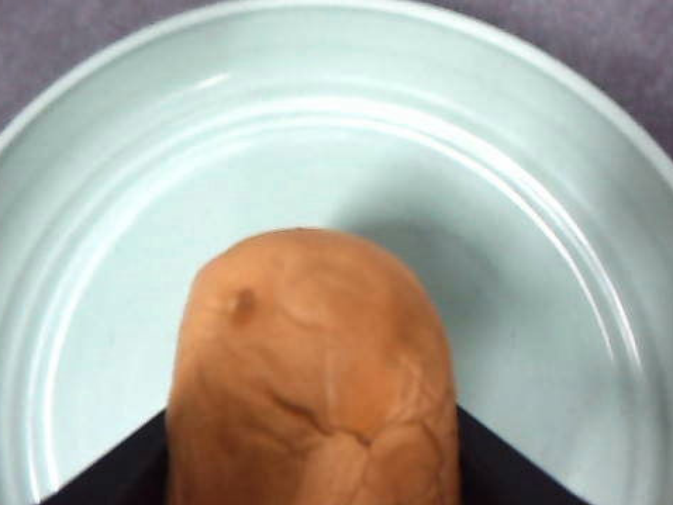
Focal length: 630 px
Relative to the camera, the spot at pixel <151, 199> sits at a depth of seventeen centimetres.
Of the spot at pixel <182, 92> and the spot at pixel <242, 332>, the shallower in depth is the spot at pixel <242, 332>.
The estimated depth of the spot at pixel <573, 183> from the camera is fifteen centimetres.
